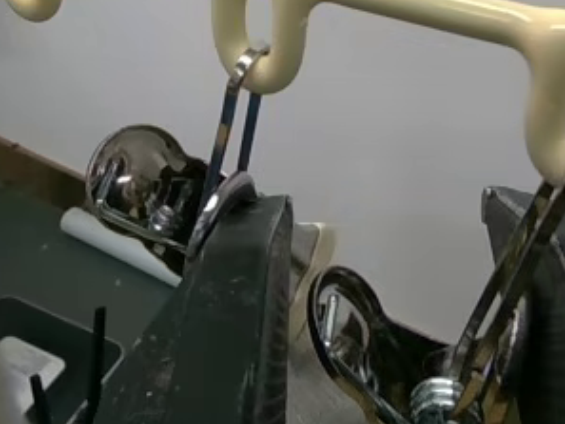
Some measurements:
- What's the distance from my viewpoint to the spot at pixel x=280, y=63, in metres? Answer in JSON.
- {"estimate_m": 0.101}
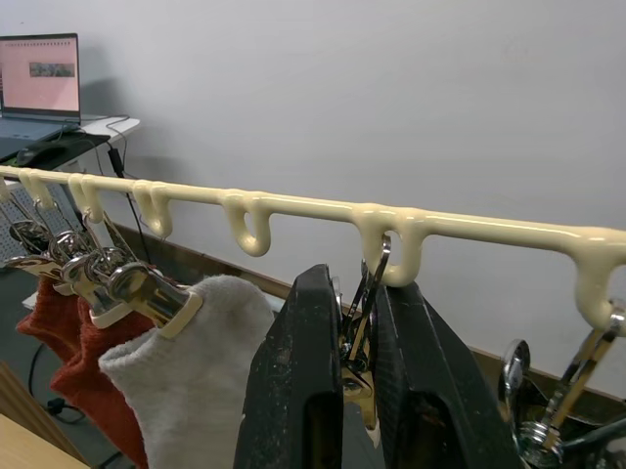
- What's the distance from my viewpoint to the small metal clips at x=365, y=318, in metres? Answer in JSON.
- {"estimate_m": 0.084}
